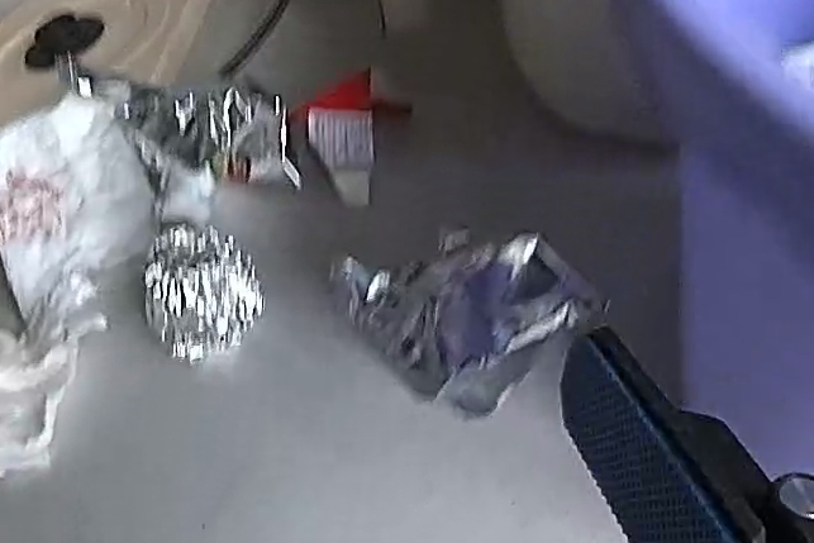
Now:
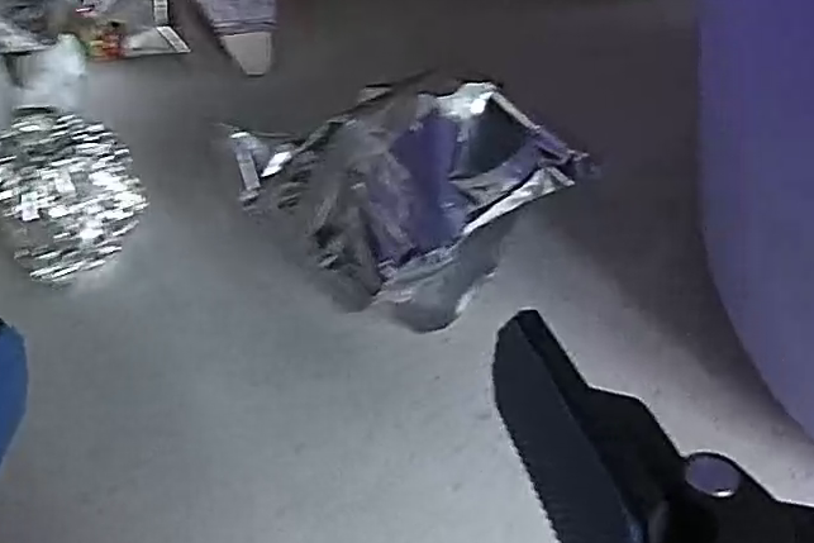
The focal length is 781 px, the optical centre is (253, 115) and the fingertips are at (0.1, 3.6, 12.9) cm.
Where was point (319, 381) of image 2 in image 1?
[392, 449]
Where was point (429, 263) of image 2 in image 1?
[480, 368]
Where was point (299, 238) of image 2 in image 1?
[389, 346]
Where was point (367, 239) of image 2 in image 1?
[438, 348]
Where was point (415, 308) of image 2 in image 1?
[467, 400]
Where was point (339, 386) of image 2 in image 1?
[407, 454]
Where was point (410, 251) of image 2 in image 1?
[467, 358]
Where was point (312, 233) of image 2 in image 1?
[399, 343]
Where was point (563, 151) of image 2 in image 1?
[585, 290]
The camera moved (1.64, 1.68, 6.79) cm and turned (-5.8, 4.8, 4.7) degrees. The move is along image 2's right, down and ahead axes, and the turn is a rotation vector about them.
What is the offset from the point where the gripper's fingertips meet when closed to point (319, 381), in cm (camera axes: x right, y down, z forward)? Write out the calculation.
Same point in image 1: (392, 449)
Lens distortion: too large to triangulate
Estimated depth ~ 18.2 cm
Right of the camera ~ 1.6 cm
Down from the camera ~ 6.5 cm
From the fingertips = (right, down, depth) - fingertips = (1.6, 6.5, 18.2) - (0.1, 3.6, 12.9) = (1.5, 2.9, 5.3) cm
Would the fingertips close on that exact spot? no
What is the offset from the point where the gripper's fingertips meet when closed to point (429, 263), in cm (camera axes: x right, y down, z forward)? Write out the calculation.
Same point in image 1: (480, 368)
Lens distortion: too large to triangulate
Estimated depth ~ 16.6 cm
Right of the camera ~ 3.9 cm
Down from the camera ~ 3.3 cm
From the fingertips = (right, down, depth) - fingertips = (3.9, 3.3, 16.6) - (0.1, 3.6, 12.9) = (3.8, -0.3, 3.7) cm
Would the fingertips close on that exact spot? no
